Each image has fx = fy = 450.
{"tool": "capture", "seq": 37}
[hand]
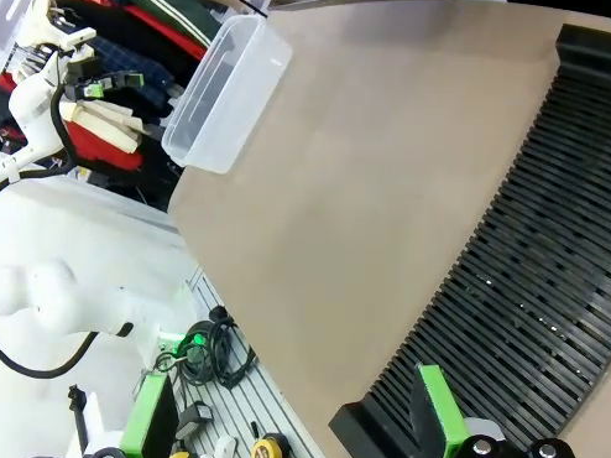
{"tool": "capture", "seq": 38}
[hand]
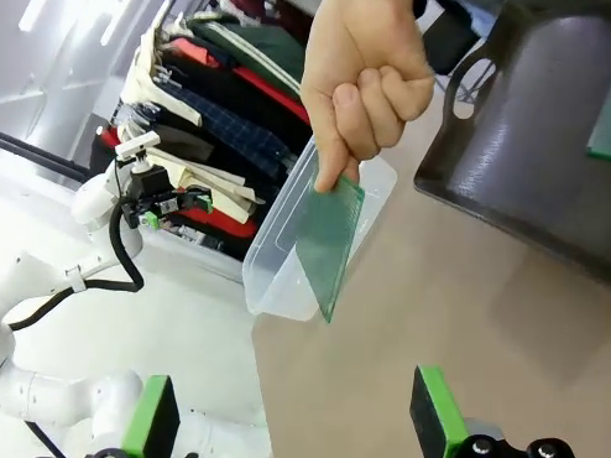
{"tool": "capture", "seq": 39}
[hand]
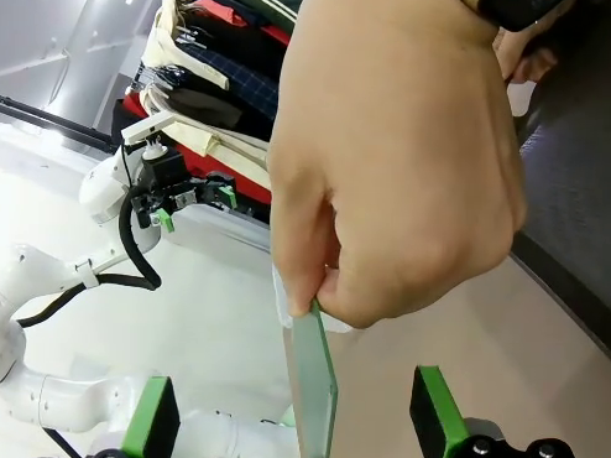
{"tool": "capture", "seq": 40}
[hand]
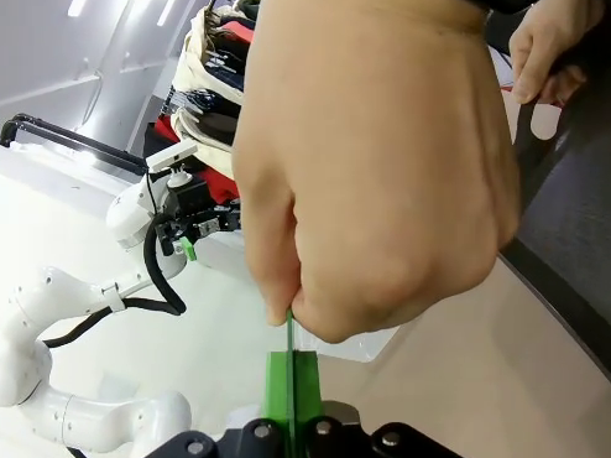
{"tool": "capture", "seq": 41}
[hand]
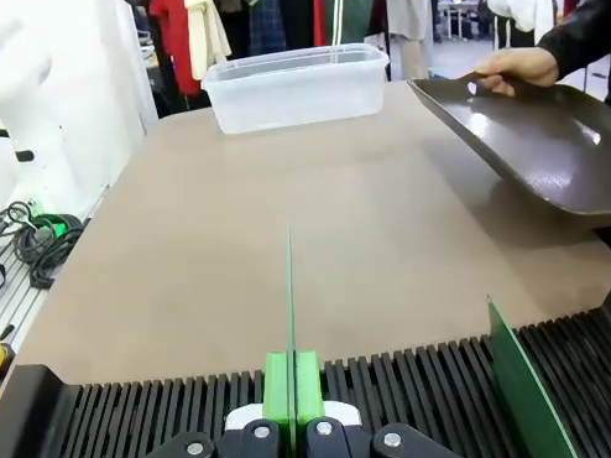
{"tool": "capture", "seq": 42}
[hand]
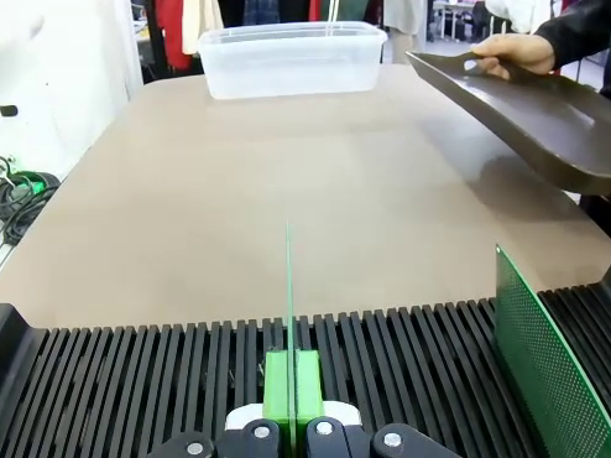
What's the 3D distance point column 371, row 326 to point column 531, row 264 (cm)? 15.7
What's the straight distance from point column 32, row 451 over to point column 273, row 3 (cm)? 182.2
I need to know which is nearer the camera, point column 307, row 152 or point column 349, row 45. point column 307, row 152
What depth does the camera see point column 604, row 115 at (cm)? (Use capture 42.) 46.2
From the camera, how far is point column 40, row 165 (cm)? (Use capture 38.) 196.5
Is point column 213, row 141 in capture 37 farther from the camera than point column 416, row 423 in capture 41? Yes
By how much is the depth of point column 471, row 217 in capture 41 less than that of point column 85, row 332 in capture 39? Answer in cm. 138.2
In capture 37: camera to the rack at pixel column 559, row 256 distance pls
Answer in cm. 33.9
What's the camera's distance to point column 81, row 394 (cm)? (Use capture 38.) 79.0
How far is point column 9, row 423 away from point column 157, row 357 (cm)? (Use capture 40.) 137.4
